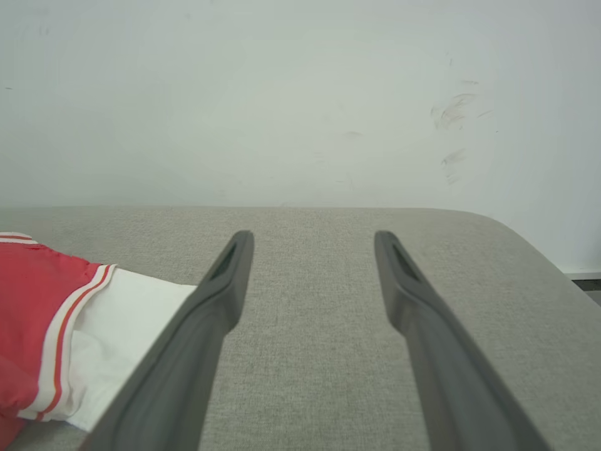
1. Say the depth of point 382,431. Report lengths in centimeters. A rough figure will do.
18 centimeters
2. How far apart are point 64,32 and point 220,312 in real space, point to point (centimeters)? A rough figure will do.
68 centimeters
3. Which one is more in the foreground, point 258,334 or point 220,312?
point 220,312
4. Let me know the depth of point 595,50. Report lengths in centimeters. A rough figure will do.
51 centimeters
5. So how far is point 596,406 from point 382,431 (centimeters)? A rough figure will do.
16 centimeters
6. Please report the distance between the lens and point 596,406. Report lengths in centimeters. A rough figure will do.
19 centimeters
7. I'd like the distance from the camera to point 64,32. Report lengths in centimeters. A rough figure will do.
51 centimeters
8. Give me the range from the camera to point 444,384. Report lengths in centimeters. A rough figure will do.
6 centimeters
